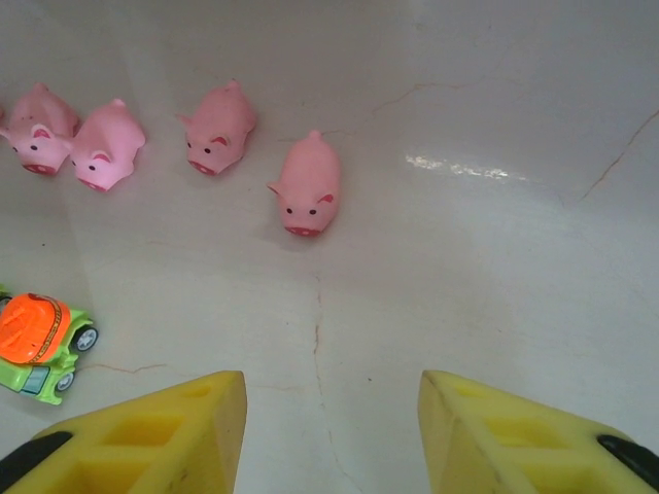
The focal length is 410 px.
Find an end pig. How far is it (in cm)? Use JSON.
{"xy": [309, 183], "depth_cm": 18.8}
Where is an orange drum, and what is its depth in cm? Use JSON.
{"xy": [42, 343], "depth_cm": 17.9}
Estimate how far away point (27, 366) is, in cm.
18.1
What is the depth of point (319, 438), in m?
0.18
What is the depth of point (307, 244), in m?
0.21
